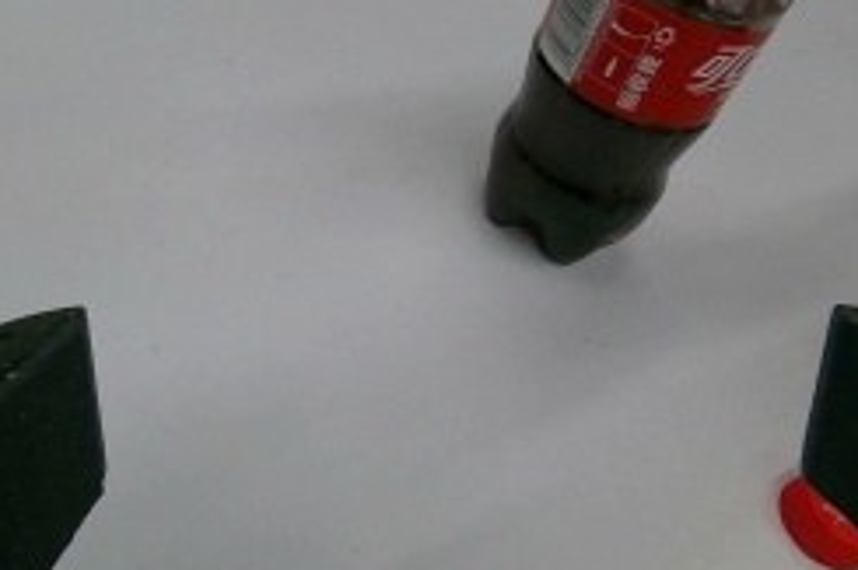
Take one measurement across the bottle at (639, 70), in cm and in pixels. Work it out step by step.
True span ≈ 5.7 cm
Edges: (542, 28), (718, 105)
Span in the image = √((718 − 542)² + (105 − 28)²) = 192 px
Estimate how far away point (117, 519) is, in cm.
18.4
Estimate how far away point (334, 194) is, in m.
0.270
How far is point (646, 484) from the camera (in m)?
0.227
